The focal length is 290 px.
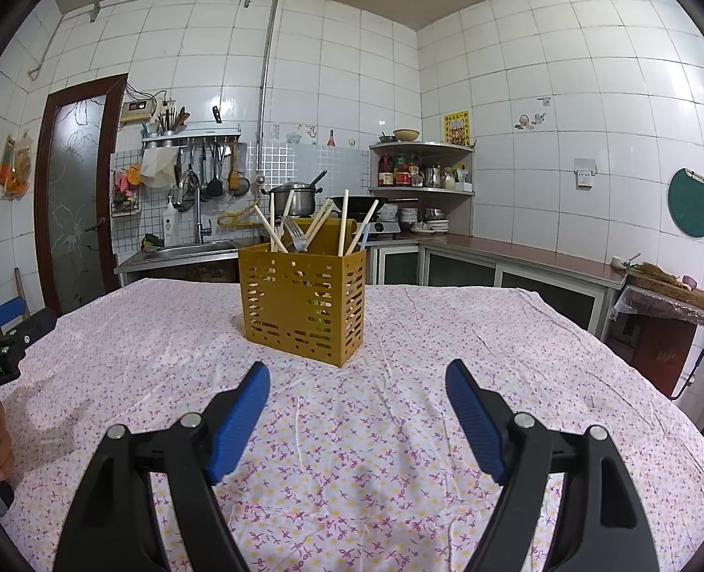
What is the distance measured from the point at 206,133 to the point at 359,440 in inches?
65.60

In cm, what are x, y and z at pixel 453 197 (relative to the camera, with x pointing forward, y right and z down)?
(199.8, 77.0, -67.8)

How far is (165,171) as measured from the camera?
1.190 metres

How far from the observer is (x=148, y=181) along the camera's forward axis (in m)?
1.151

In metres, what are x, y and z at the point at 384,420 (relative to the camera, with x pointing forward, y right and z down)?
(0.237, 0.029, 0.122)

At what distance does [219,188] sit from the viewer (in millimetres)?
1369

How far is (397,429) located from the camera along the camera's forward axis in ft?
0.740

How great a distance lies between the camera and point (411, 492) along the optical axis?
157 millimetres

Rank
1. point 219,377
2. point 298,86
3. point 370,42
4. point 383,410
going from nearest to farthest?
1. point 383,410
2. point 219,377
3. point 298,86
4. point 370,42

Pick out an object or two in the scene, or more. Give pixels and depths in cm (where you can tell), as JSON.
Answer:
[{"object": "flowered tablecloth", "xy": [355, 427], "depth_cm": 23.0}, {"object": "mustard-yellow slotted utensil holder", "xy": [305, 300], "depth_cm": 33.0}, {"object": "metal fork", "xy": [296, 235], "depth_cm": 34.0}, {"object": "low side table", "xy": [670, 307]}, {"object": "corner shelf", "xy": [422, 168], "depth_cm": 198.1}]

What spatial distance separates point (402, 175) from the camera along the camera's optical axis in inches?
73.64

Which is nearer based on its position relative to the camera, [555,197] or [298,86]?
[555,197]

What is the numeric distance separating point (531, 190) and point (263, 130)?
5.638 feet

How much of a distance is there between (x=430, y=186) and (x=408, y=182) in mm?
158

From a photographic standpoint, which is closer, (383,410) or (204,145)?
(383,410)

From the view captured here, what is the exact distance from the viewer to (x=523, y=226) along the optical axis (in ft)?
5.055

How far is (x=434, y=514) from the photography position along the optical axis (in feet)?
0.447

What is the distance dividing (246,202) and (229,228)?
190 mm
